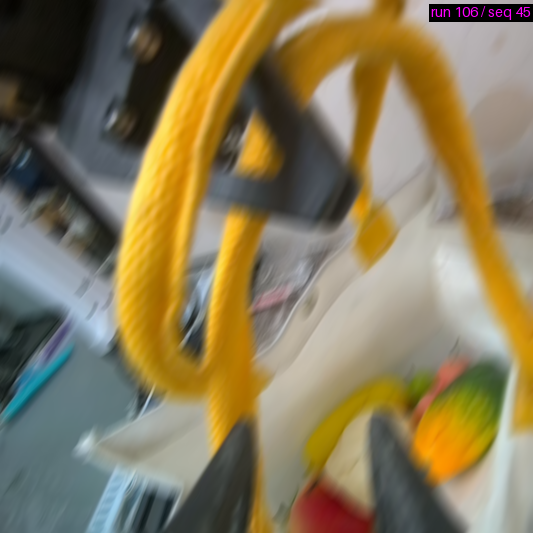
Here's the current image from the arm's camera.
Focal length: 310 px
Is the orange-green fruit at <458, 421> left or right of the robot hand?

right

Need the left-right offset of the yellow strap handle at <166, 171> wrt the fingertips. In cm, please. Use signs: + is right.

-2.9

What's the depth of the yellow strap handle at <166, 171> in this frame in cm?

6.4

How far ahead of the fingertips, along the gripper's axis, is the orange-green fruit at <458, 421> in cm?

9.8

